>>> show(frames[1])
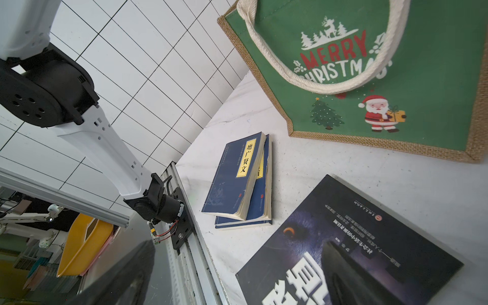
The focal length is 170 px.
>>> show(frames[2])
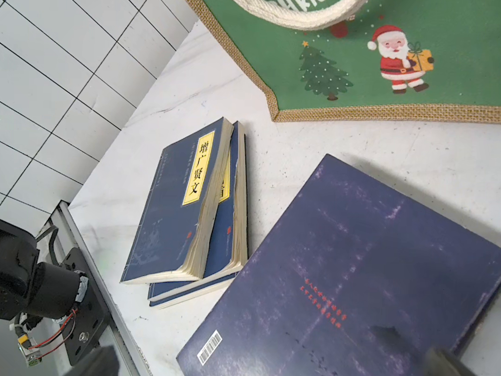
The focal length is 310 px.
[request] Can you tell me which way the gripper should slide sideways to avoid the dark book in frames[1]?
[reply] left
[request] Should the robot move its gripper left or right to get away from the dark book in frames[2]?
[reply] right
